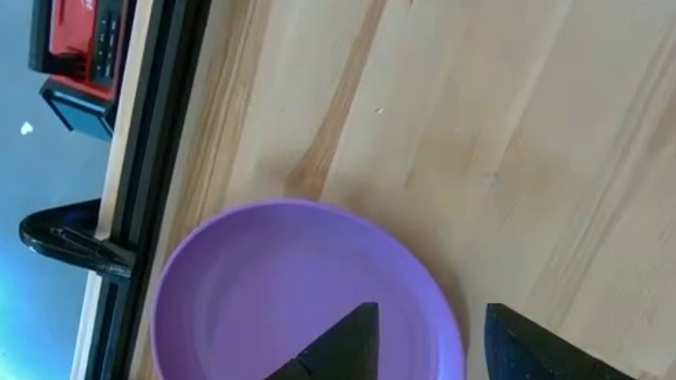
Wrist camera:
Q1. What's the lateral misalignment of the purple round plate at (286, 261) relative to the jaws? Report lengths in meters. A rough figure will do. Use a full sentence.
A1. Relative to the jaws, the side-to-side position of the purple round plate at (286, 261) is 0.08 m left.

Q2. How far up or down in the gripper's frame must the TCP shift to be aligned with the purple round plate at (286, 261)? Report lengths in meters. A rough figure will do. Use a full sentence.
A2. In the tool frame, the vertical correction needed to align with the purple round plate at (286, 261) is 0.05 m down.

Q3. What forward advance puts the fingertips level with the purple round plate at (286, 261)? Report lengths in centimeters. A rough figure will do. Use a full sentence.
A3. Only counting the approach direction, the purple round plate at (286, 261) is forward of the fingertip plane by 16 cm.

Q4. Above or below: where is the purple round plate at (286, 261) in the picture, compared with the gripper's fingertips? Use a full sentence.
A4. In the picture, the purple round plate at (286, 261) is above the gripper's fingertips.

